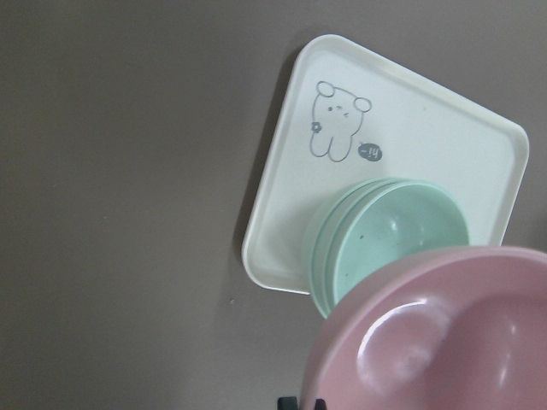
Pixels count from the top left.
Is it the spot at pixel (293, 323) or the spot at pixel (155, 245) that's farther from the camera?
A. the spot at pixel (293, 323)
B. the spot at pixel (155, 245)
A.
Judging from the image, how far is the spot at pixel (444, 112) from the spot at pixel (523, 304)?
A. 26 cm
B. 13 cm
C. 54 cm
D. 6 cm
A.
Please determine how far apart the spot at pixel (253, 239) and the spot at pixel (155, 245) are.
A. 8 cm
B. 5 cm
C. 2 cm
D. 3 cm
A.
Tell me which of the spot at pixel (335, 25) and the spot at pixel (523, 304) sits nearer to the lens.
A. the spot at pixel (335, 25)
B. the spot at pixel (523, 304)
B.
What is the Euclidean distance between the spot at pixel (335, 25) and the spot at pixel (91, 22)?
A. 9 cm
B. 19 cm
B.
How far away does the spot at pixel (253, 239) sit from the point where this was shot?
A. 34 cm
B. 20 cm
A.
